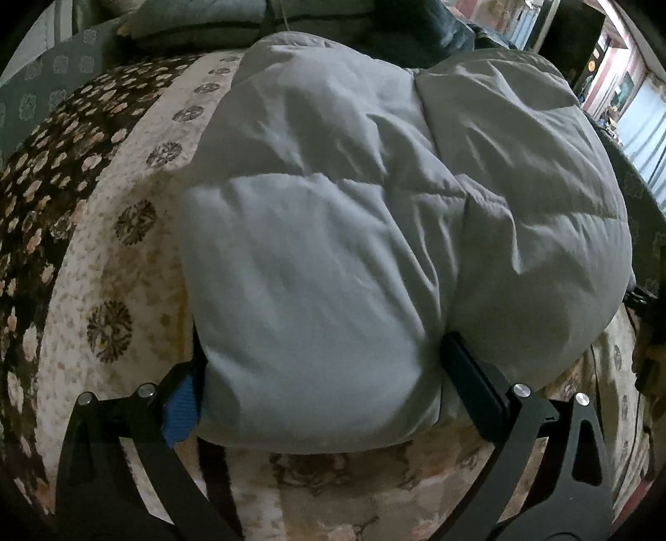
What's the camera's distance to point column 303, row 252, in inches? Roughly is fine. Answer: 4 inches.
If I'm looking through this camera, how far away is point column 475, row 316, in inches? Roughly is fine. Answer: 4 inches.
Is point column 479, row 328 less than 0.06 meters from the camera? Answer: No.
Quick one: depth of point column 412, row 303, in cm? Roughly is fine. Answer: 10 centimeters.
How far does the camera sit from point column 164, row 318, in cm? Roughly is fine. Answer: 14 centimeters.
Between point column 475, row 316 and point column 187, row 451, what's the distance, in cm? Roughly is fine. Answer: 17 centimeters.
